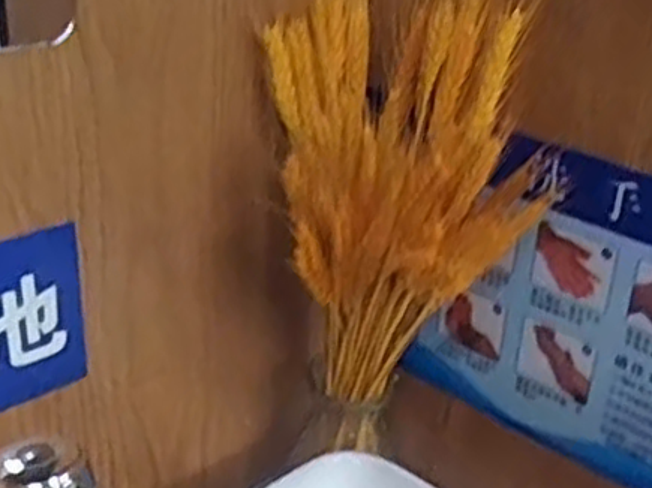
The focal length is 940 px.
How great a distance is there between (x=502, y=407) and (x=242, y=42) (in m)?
0.287

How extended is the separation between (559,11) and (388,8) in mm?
117

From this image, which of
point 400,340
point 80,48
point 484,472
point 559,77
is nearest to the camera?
point 80,48

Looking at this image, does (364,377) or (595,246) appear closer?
(595,246)

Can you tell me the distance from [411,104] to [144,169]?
158 millimetres

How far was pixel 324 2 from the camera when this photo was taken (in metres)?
0.551

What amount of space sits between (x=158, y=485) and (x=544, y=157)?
1.084 feet

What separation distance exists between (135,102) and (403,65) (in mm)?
162

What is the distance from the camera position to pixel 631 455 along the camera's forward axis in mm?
551

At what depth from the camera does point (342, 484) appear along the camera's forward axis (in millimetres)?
565

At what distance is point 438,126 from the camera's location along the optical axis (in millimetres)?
537

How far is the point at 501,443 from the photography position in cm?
62.6

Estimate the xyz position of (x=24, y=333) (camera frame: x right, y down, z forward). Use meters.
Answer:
(-0.161, 0.048, 0.507)

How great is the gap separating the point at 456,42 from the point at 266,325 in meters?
0.236

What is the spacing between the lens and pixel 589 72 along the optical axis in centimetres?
50.7

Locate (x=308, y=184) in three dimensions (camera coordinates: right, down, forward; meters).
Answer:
(-0.010, -0.032, 0.506)

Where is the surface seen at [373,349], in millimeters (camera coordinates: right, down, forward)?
(30, 67, 585)

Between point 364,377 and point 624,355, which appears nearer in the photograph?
point 624,355

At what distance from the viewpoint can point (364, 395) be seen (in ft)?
1.984

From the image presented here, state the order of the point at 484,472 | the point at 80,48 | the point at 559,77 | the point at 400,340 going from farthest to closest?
the point at 484,472 → the point at 400,340 → the point at 559,77 → the point at 80,48

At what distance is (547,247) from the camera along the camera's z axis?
558mm

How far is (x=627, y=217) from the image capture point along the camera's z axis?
51.3 centimetres

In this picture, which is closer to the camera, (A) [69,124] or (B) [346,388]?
(A) [69,124]
